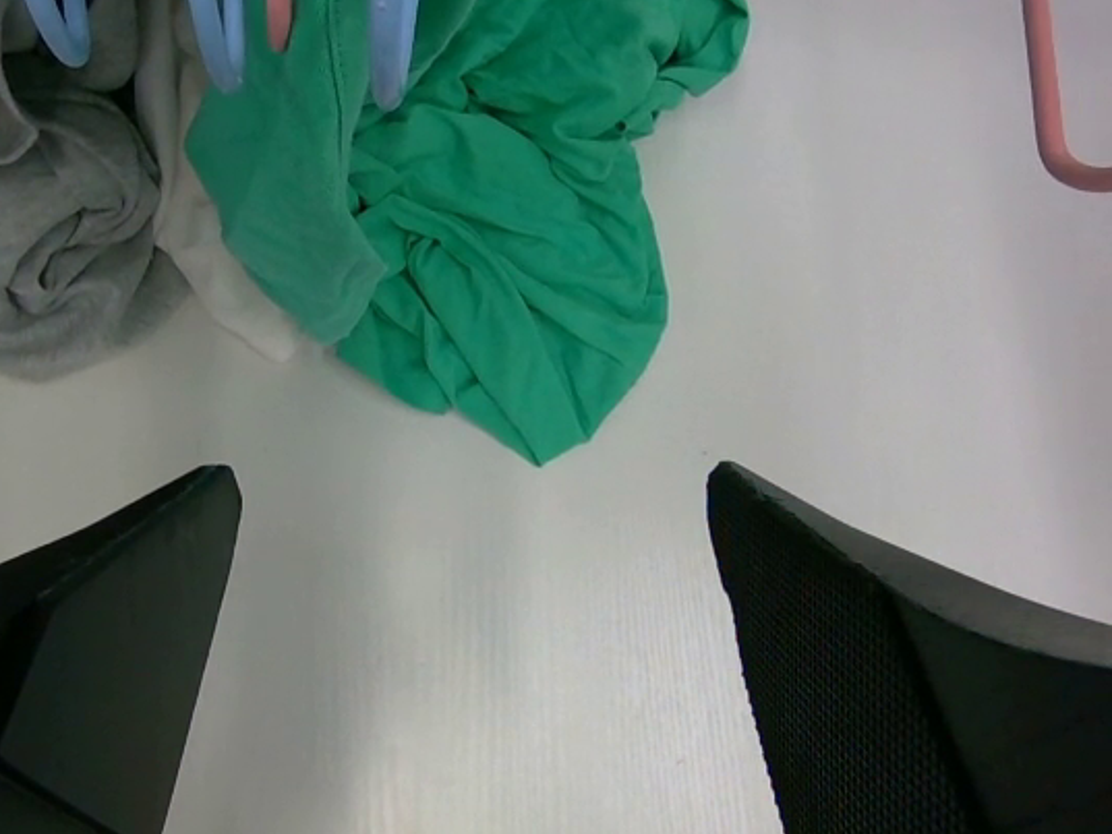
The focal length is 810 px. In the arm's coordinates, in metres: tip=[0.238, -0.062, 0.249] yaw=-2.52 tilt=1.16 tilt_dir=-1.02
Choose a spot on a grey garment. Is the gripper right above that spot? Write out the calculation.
Grey garment: pixel (27, 263)
Where the gripper would land: (389, 564)
Gap right in the picture ≈ -0.161 m
Gap up in the picture ≈ 0.120 m
Picture right, in the arm's axes = (cos(yaw), sin(yaw)) = (cos(-2.52), sin(-2.52)) = (-0.813, -0.582)
Picture up, in the arm's axes = (-sin(yaw), cos(yaw)) = (0.582, -0.813)
Move = gap right × picture right + gap up × picture up = -0.161 × (-0.813, -0.582) + 0.120 × (0.582, -0.813) = (0.201, -0.004) m
Target = tip + move = (0.238, -0.062) + (0.201, -0.004) = (0.439, -0.066) m
Distance to move = √(0.201² + (-0.004)²) = 0.201 m
Lined up (within 0.02 m)? 0.201 ≥ 0.02, so no
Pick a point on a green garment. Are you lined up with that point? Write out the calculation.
Green garment: pixel (460, 234)
Where the gripper would land: (389, 564)
Gap right in the picture ≈ 0.027 m
Gap up in the picture ≈ 0.148 m
Picture right, in the arm's axes = (cos(yaw), sin(yaw)) = (cos(-2.52), sin(-2.52)) = (-0.813, -0.582)
Picture up, in the arm's axes = (-sin(yaw), cos(yaw)) = (0.582, -0.813)
Move = gap right × picture right + gap up × picture up = 0.027 × (-0.813, -0.582) + 0.148 × (0.582, -0.813) = (0.064, -0.136) m
Target = tip + move = (0.238, -0.062) + (0.064, -0.136) = (0.302, -0.198) m
Distance to move = √(0.064² + (-0.136)²) = 0.150 m
Lined up (within 0.02 m)? 0.150 ≥ 0.02, so no
